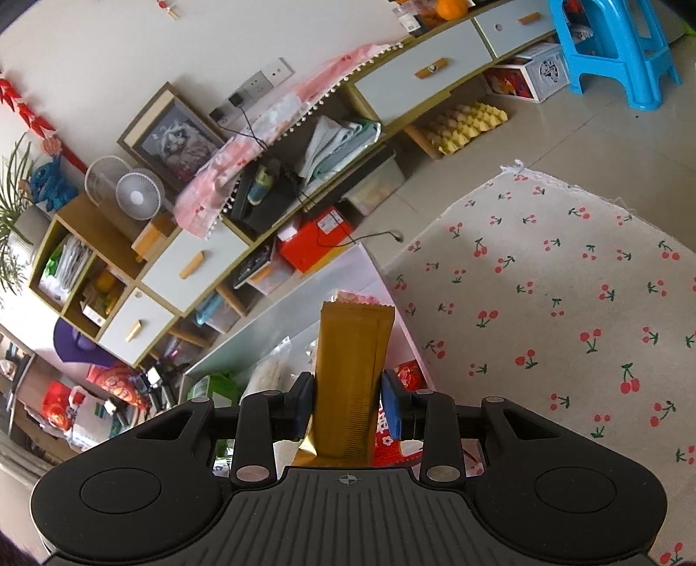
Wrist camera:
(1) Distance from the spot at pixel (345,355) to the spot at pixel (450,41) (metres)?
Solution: Estimated: 1.041 m.
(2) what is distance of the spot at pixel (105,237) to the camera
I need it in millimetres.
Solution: I'd say 879 mm.
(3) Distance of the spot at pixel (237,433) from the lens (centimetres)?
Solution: Roughly 7.1 cm from the viewpoint.
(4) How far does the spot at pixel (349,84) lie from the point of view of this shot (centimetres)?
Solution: Maybe 75.7 cm.
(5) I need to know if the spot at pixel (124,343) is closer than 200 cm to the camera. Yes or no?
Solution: yes
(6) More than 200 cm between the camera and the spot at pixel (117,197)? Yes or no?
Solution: no
